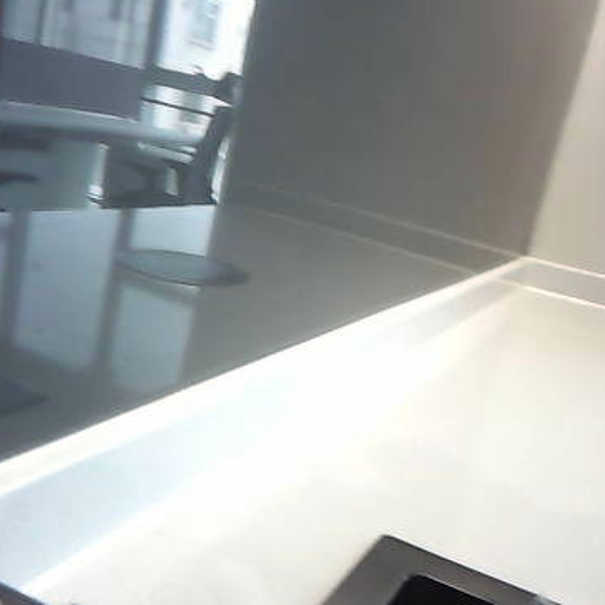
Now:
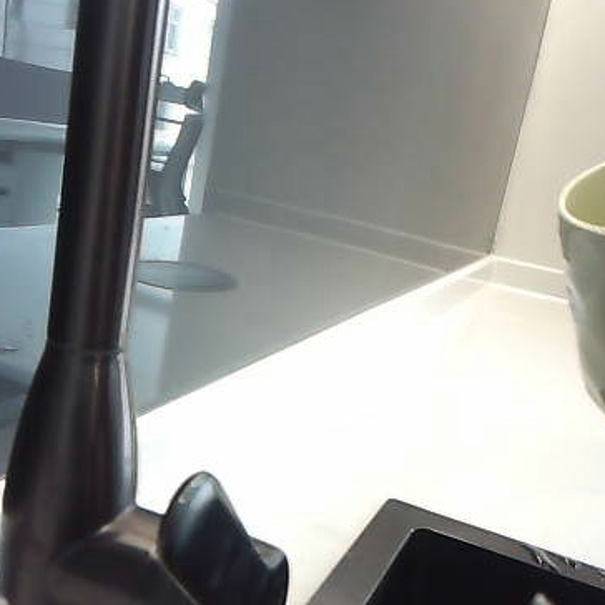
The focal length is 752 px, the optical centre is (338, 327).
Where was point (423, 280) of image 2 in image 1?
[449, 279]
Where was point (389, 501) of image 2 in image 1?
[384, 538]
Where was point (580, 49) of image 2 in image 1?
out of view
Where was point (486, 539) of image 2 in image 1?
[495, 593]
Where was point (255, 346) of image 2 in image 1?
[240, 349]
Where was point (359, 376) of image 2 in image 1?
[368, 385]
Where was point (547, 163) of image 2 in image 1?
[591, 159]
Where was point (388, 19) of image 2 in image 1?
out of view
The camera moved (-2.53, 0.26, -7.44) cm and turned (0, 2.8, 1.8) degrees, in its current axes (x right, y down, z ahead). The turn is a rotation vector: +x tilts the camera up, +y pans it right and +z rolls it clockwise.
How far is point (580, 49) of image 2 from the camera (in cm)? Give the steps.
Match in image 1: out of view, so can't triangulate
Depth ~ 125.4 cm
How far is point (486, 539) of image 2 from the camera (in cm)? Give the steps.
Match in image 1: (495, 593)
Lens distortion: small
With the camera's turn undone = (495, 593) rotated by (0, -2.8, -1.8) degrees = (465, 586)
Disparity in y = 586 - 539 = 47 px
Pixels from centre = 586 - 327 = 259 px
Depth = (focal length * move down - pixels from centre * move ahead) / disparity = (752 * 0.26 - 259 * (-7.44)) / 47 = (195.52 - (-1926.96)) / 47 = 2122.48 / 47 = 45.2 cm
